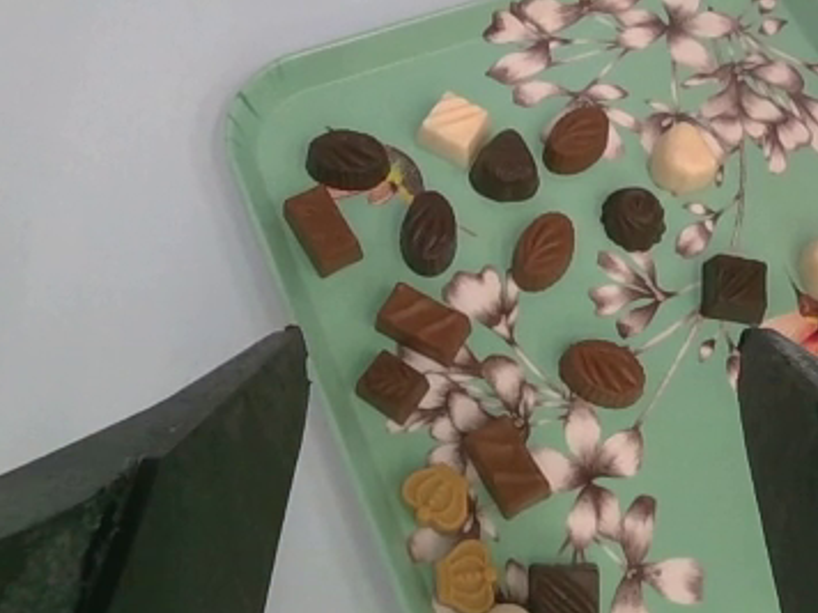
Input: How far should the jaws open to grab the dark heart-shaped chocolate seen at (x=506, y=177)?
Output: ~29 mm
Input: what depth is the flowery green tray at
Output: ~462 mm
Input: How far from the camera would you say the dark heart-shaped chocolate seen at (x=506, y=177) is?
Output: ~392 mm
